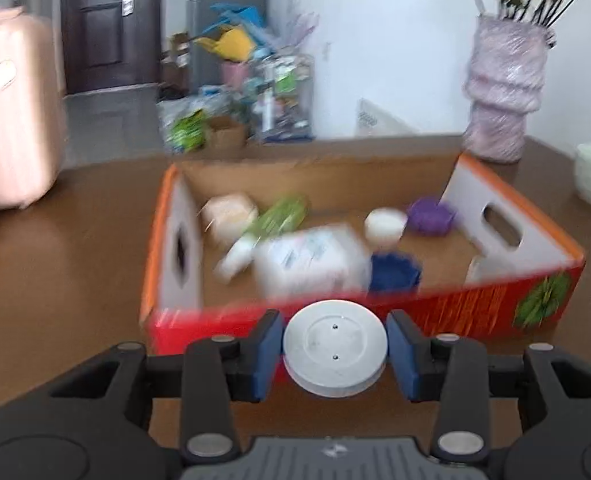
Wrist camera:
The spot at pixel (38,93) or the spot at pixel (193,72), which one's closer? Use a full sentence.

For the spot at pixel (193,72) versus the spot at pixel (38,93), closer to the camera is the spot at pixel (38,93).

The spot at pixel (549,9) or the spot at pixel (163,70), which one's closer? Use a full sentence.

For the spot at pixel (163,70) versus the spot at pixel (549,9), closer to the camera is the spot at pixel (549,9).

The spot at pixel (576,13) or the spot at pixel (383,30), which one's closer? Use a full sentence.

For the spot at pixel (383,30) versus the spot at pixel (576,13), closer to the camera is the spot at pixel (576,13).

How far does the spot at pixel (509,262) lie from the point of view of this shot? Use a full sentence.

The spot at pixel (509,262) is at a depth of 38.1 centimeters.

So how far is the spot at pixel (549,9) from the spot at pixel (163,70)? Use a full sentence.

distance from the spot at pixel (549,9) to the spot at pixel (163,70) is roughly 436.4 centimeters

